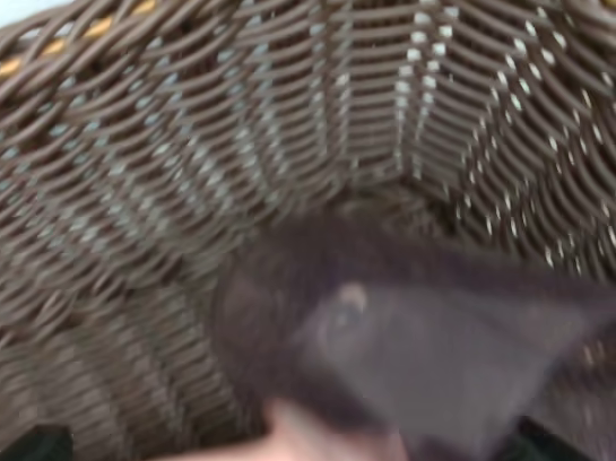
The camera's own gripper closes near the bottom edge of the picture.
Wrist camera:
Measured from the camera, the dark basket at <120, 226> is 21 centimetres away.
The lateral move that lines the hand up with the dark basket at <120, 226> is 5 centimetres to the left.
